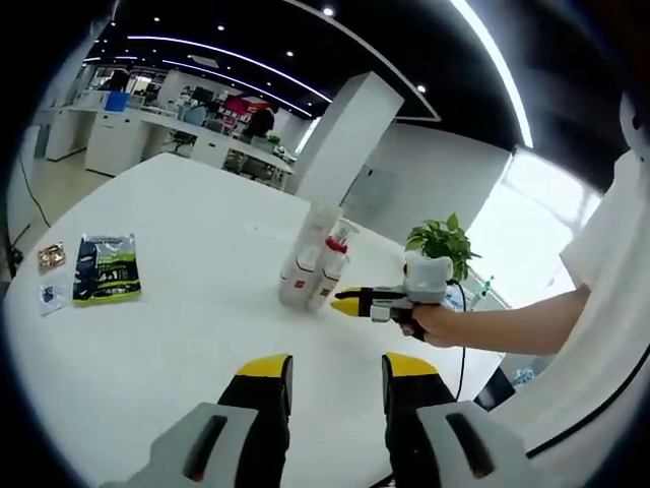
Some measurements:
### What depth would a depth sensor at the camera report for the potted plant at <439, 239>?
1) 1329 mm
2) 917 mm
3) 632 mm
2

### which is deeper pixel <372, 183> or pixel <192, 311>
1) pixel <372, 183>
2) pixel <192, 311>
1

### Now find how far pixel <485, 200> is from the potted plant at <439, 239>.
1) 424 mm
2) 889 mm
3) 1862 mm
3

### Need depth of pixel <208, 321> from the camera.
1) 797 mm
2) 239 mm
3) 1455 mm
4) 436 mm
2

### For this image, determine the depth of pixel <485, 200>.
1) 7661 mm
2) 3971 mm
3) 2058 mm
3

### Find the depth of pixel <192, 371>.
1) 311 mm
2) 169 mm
2

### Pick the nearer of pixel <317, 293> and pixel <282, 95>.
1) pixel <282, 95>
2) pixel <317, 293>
2

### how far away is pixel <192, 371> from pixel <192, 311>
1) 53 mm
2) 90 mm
2

